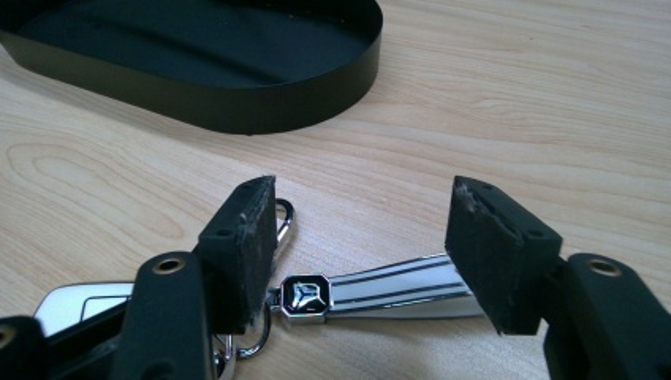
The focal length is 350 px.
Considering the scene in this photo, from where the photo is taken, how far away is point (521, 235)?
69 millimetres

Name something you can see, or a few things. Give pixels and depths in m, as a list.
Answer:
- striped metal strap [396, 290]: 0.118 m
- silver key fob [75, 304]: 0.106 m
- black oval tray [261, 108]: 0.177 m

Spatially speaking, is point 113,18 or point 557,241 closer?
point 557,241

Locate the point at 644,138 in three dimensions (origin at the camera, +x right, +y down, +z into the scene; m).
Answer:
(0.169, -0.028, 0.186)

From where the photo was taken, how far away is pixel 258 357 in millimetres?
117

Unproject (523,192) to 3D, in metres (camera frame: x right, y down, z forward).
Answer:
(0.089, 0.001, 0.162)

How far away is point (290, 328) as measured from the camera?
123 millimetres

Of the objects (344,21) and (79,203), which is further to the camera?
(344,21)

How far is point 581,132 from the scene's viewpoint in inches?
7.48

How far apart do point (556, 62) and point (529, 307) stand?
0.230m

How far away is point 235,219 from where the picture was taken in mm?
76

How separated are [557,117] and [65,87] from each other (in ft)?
1.007

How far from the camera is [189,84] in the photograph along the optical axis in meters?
0.173

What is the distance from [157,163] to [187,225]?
0.152 ft

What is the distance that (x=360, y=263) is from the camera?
5.48 inches

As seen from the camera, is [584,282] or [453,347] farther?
[453,347]

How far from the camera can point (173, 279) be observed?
63mm

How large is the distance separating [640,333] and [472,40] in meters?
0.253
